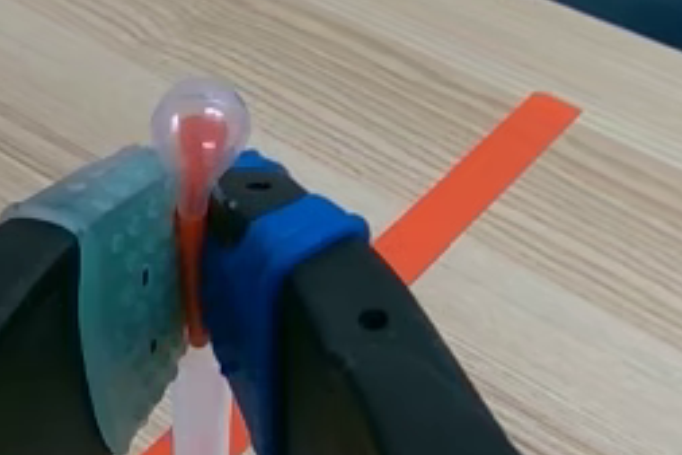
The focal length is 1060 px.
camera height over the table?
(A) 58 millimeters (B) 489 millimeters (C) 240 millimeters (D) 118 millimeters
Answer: C
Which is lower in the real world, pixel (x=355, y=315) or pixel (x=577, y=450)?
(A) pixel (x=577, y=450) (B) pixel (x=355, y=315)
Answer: A
